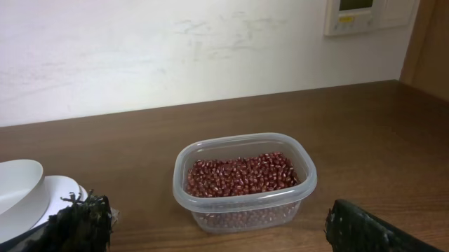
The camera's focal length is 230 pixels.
Looking through the camera, the white bowl seen at (15, 220) is about 0.233 m away.
The side of the gripper that the white bowl seen at (15, 220) is on is the left.
